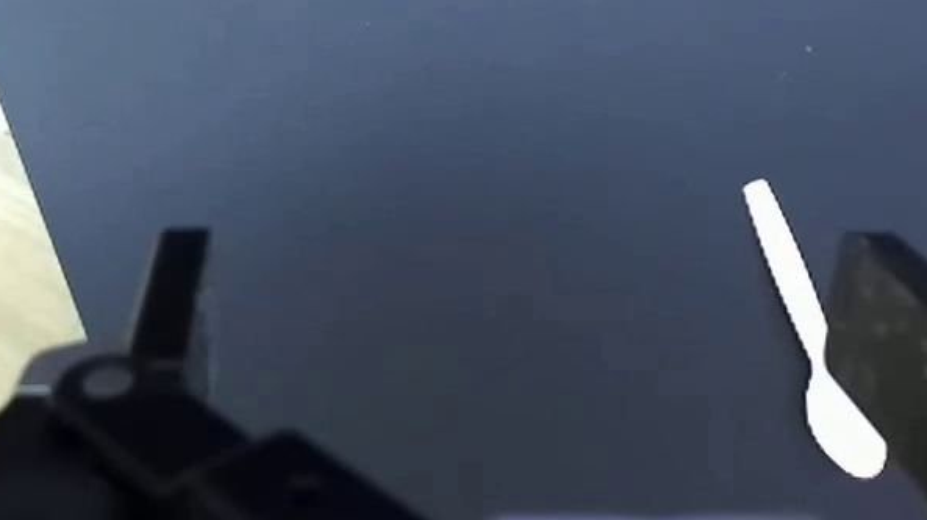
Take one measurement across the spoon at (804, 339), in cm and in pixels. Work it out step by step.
Real span: about 14.5 cm
Edge pixels: (745, 206), (866, 479)
Span in the image = sqrt((866 - 745)^2 + (479 - 206)^2) = 299 px
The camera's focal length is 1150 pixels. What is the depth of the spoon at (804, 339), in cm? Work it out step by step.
Depth = focal length * real span / span in the image = 1150 * 14.5 / 299 = 55.8 cm
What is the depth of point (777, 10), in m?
0.50
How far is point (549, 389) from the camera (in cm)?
54.0
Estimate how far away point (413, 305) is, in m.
0.54
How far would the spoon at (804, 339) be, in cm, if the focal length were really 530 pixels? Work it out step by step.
Depth = focal length * real span / span in the image = 530 * 14.5 / 299 = 25.7 cm
